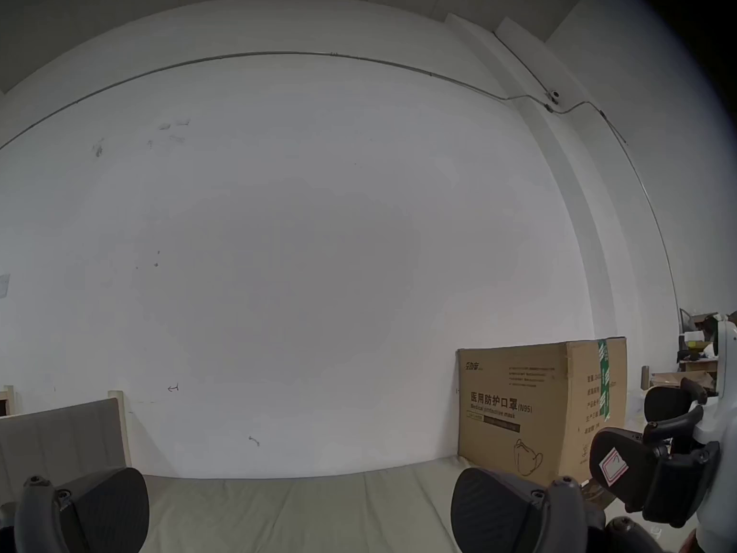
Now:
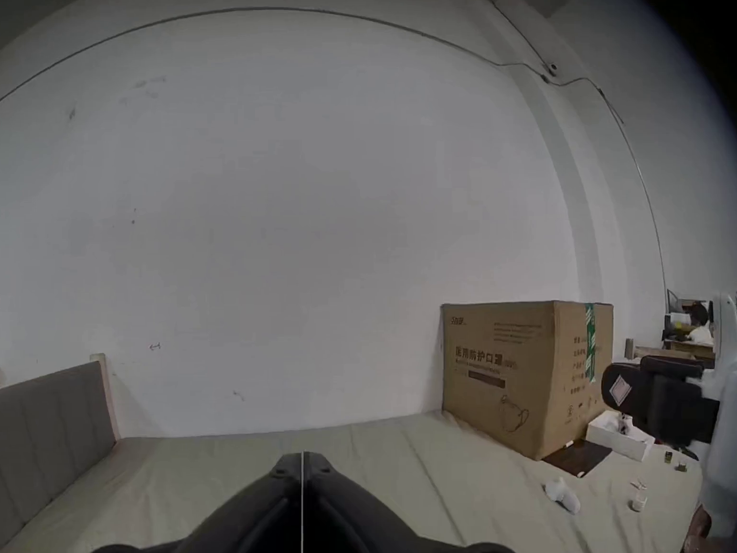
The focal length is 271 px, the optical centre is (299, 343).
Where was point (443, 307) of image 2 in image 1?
[458, 352]
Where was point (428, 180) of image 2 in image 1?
[440, 225]
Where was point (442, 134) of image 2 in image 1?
[453, 178]
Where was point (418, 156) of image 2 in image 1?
[431, 202]
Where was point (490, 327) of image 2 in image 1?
[504, 372]
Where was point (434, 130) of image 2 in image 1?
[445, 174]
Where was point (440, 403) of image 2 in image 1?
[455, 448]
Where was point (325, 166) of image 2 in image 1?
[341, 215]
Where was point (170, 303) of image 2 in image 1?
[189, 347]
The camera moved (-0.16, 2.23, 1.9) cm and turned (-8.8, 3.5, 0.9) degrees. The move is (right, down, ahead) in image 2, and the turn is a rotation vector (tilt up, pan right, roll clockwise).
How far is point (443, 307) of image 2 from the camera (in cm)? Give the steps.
In image 1: (458, 352)
Lens distortion: too large to triangulate
Depth by eye: about 113.3 cm
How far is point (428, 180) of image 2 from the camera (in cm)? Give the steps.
In image 1: (440, 225)
Lens distortion: too large to triangulate
Depth by eye: about 106.9 cm
